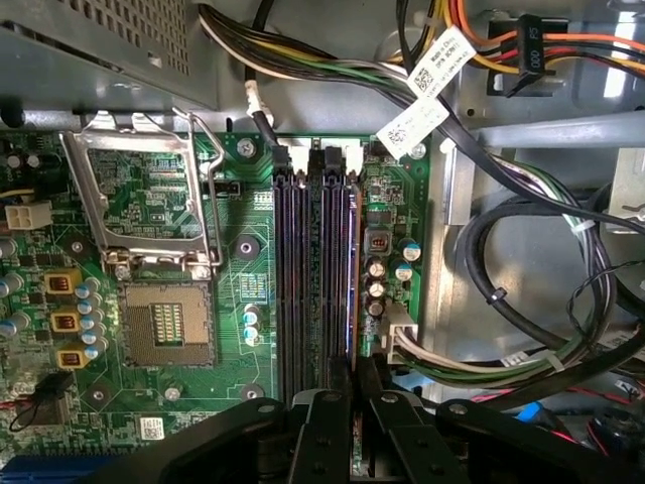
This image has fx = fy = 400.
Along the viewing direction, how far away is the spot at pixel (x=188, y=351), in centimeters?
About 18.7 cm
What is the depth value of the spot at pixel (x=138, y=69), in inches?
About 3.6 in
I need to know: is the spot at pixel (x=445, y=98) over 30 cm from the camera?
No
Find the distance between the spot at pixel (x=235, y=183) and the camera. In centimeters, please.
About 16.1 cm
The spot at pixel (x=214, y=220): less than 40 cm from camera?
Yes
